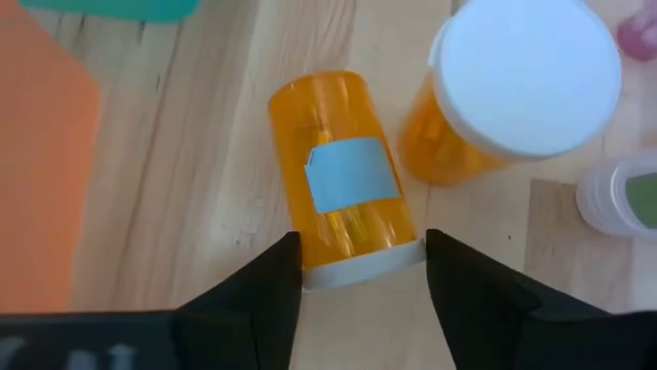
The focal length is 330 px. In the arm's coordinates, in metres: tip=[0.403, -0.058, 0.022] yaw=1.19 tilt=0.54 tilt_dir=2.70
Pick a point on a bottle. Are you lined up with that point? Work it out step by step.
Bottle: at (361, 243)
Where the gripper would land: (362, 246)
Offset right in the image ≈ -0.001 m
Offset up in the image ≈ 0.001 m
Image right, in the arm's axes = (cos(yaw), sin(yaw)) = (cos(1.19), sin(1.19)) = (0.372, 0.928)
Image up, in the arm's axes = (-sin(yaw), cos(yaw)) = (-0.928, 0.372)
Move = offset right × image right + offset up × image up = -0.001 × (0.372, 0.928) + 0.001 × (-0.928, 0.372) = (-0.001, -0.001) m
Target = tip + move = (0.403, -0.058) + (-0.001, -0.001) = (0.402, -0.059) m
Length of the move = √((-0.001)² + (-0.001)²) = 0.001 m
Lined up (within 0.02 m)? 0.001 < 0.02, so yes
